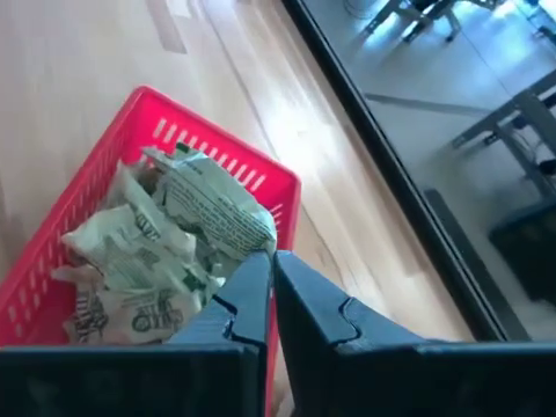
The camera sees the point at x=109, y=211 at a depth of 163 millimetres.
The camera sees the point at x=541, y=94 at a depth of 2408 millimetres.
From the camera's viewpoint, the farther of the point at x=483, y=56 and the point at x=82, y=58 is the point at x=483, y=56.
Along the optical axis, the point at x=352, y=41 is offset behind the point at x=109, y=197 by 2531 millimetres.
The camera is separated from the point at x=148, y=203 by 176 millimetres.
